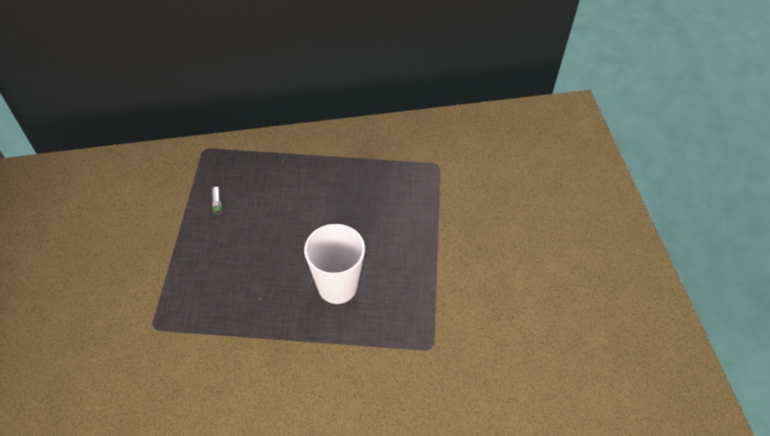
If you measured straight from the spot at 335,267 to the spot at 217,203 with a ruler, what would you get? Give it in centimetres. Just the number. 23.5
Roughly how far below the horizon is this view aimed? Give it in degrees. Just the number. 55
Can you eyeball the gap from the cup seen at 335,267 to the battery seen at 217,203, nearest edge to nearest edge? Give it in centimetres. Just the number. 20.6
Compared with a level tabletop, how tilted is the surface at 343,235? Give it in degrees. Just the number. 83
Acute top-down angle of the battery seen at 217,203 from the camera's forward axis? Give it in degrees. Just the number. 12
